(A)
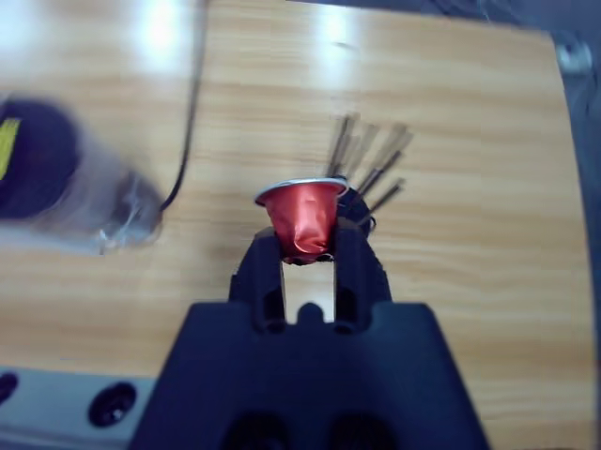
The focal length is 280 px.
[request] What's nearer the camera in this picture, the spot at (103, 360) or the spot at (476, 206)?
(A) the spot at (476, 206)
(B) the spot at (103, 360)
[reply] (B)
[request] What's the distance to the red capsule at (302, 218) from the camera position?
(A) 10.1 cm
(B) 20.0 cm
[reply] (A)
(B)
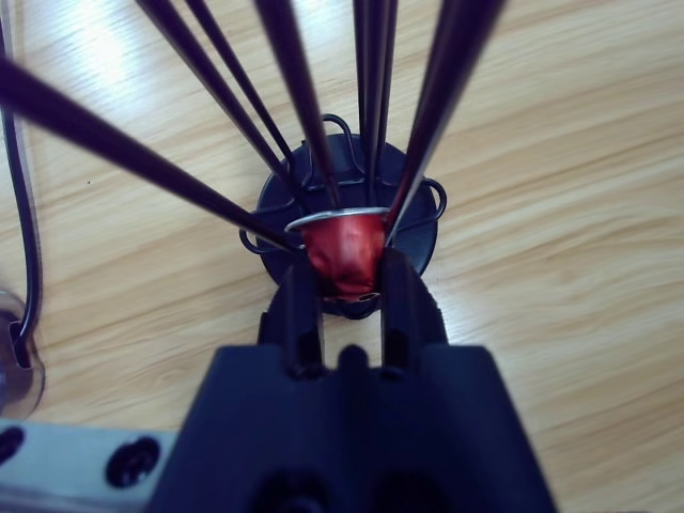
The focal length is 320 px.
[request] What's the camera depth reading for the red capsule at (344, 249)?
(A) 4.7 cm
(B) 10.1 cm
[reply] (B)
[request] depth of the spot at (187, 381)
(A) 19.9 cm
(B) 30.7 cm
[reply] (A)
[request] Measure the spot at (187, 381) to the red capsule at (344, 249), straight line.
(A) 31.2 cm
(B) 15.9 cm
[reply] (B)
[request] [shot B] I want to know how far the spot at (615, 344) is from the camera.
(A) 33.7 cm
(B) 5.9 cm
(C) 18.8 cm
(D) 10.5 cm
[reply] (C)
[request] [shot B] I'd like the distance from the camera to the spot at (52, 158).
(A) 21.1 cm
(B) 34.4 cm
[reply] (A)
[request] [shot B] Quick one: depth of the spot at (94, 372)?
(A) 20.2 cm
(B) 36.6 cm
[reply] (A)
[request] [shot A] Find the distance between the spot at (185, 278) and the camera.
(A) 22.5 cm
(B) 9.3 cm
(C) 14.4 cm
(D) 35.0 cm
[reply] (D)
